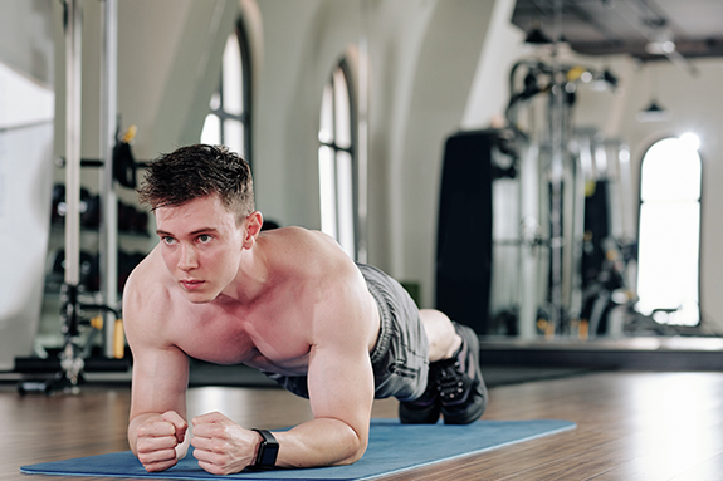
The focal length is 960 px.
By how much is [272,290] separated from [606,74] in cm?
532

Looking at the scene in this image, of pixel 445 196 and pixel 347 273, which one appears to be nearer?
pixel 347 273

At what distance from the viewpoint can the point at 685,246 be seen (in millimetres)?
6176

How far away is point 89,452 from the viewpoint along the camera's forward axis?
250 centimetres

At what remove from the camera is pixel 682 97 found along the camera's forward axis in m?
6.54

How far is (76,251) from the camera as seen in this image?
4503 mm

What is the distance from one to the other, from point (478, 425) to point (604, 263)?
3.88 m

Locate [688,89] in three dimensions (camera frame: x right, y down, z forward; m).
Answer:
(2.23, -1.03, 6.56)

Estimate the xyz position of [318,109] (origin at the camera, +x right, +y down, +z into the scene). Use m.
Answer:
(-0.31, -0.93, 6.85)

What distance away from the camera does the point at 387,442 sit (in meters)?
2.56

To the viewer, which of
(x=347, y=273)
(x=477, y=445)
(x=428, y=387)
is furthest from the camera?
(x=428, y=387)

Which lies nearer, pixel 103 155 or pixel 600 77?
pixel 103 155

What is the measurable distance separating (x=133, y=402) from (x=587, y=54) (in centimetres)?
569

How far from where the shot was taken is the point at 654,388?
480 cm

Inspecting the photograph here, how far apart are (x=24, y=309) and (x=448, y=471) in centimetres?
342

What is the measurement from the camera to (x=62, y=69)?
4927 mm

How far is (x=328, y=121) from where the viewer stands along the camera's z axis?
702 centimetres

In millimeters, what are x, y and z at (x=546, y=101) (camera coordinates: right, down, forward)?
(1347, -1017, 6995)

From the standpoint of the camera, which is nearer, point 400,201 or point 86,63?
point 86,63

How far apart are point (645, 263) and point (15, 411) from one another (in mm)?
4164

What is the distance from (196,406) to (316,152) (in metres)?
3.28

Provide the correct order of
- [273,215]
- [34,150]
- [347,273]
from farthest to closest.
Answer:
[273,215] → [34,150] → [347,273]

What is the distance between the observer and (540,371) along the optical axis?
613 centimetres
